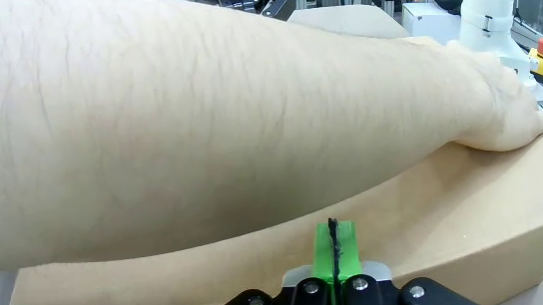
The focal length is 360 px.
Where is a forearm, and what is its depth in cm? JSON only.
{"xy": [155, 125], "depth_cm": 8.8}
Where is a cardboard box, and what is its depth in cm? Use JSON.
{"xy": [478, 221], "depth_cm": 17.3}
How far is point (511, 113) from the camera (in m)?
0.201
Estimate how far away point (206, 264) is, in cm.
15.9
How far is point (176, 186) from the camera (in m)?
0.095
